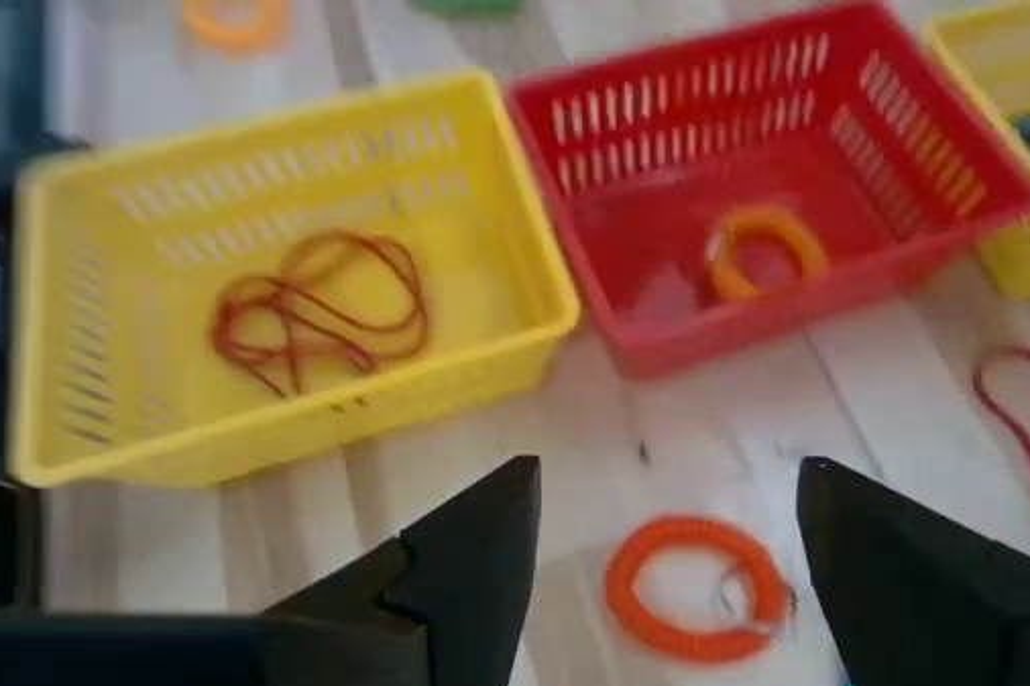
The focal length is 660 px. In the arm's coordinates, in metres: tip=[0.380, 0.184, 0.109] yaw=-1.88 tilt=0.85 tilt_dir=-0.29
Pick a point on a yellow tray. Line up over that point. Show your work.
Yellow tray: at (151, 220)
Where the gripper would land: (649, 596)
Gap right in the picture ≈ -0.175 m
Gap up in the picture ≈ 0.120 m
Picture right, in the arm's axes = (cos(yaw), sin(yaw)) = (cos(-1.88), sin(-1.88)) = (-0.304, -0.953)
Picture up, in the arm's axes = (-sin(yaw), cos(yaw)) = (0.953, -0.304)
Move = gap right * picture right + gap up * picture up = -0.175 * (-0.304, -0.953) + 0.120 * (0.953, -0.304) = (0.168, 0.130) m
Target = tip + move = (0.380, 0.184) + (0.168, 0.130) = (0.548, 0.314) m
Distance to move = sqrt(0.168^2 + 0.130^2) = 0.212 m
Lined up to begin with (within 0.02 m)? 0.212 >= 0.02, so no
